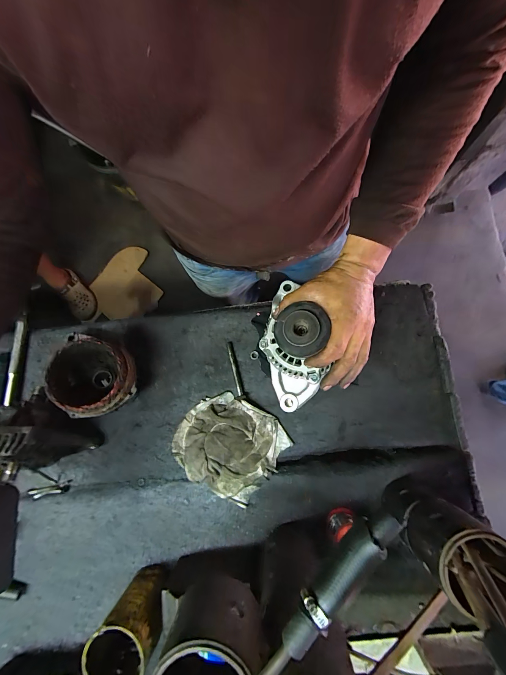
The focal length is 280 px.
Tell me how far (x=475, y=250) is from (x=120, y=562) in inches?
62.88

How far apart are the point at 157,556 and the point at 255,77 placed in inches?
23.29

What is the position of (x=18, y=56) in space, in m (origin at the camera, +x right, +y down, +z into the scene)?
(-0.134, -0.160, 0.157)

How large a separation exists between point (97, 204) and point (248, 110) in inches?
58.12

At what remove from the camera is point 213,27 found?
159 mm

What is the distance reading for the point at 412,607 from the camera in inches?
15.87

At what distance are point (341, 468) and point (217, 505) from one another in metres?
0.213

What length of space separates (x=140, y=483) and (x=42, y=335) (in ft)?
1.042

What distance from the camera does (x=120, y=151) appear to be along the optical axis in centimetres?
23.5

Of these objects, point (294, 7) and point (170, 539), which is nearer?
point (294, 7)

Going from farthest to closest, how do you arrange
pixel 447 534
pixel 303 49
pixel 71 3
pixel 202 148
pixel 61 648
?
1. pixel 61 648
2. pixel 447 534
3. pixel 202 148
4. pixel 303 49
5. pixel 71 3

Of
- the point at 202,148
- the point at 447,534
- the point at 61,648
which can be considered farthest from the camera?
the point at 61,648

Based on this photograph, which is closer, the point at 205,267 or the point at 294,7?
the point at 294,7

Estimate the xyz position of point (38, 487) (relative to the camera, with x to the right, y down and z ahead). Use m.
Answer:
(-0.350, 0.245, 0.451)

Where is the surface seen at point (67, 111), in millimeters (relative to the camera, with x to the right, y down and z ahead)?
(-129, -157, 192)

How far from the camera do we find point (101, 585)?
0.425 metres

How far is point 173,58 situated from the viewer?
0.170 metres

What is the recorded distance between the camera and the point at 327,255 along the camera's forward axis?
1.878 feet

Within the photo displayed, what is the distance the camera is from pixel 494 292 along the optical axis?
3.927 ft

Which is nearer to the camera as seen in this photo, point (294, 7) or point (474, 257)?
point (294, 7)

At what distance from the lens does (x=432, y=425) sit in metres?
0.444

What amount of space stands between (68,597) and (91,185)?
1.546 m

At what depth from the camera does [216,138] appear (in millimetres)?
224
